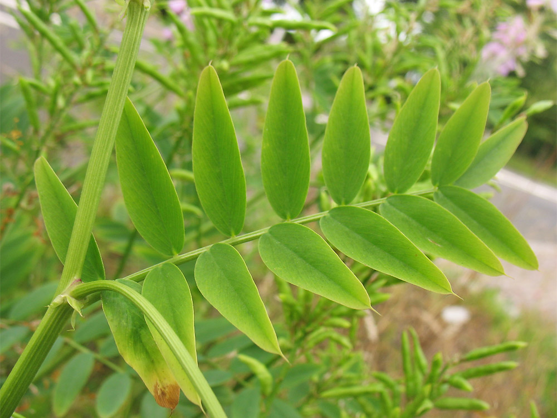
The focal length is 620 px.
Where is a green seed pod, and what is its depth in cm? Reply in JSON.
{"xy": [493, 350], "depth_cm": 22.4}
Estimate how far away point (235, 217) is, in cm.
15.4
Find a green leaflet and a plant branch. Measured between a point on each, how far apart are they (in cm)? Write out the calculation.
Green leaflet: pixel (216, 157), depth ≈ 14.6 cm
Plant branch: pixel (253, 236), depth ≈ 15.2 cm
Difference across the image ≈ 2.1 cm
Depth difference = 15.2 - 14.6 = 0.6 cm
Straight-line distance = √(difference across the image² + depth difference²) = √(2.1² + 0.6²) = 2.2 cm
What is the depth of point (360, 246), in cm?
15.0
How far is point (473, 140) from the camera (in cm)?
16.0
